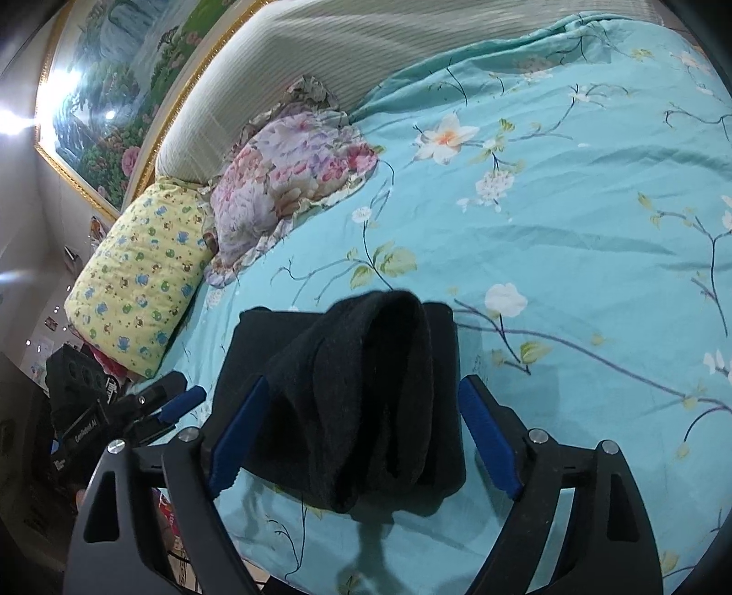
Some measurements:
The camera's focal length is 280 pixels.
[request] Would you say pixel [391, 354] or pixel [409, 197] is farther from the camera?
[reply] Pixel [409, 197]
[request] Would you say pixel [475, 511] or pixel [232, 228] is farther from the camera?
[reply] Pixel [232, 228]
[request] Would you say pixel [473, 72] or pixel [481, 305] is farther from the camera?
[reply] Pixel [473, 72]
[request] What's the depth to pixel [503, 357]? (Unit: millimeters)
[reply] About 161 millimeters
[request] Straight-line distance, pixel [475, 511] to pixel [481, 305]? (Unit: millimeters)
[reply] About 141 millimeters
[request] Next, the distance between pixel [391, 354] and pixel [473, 72]. (Unit: millimeters)
[reply] About 473 millimeters
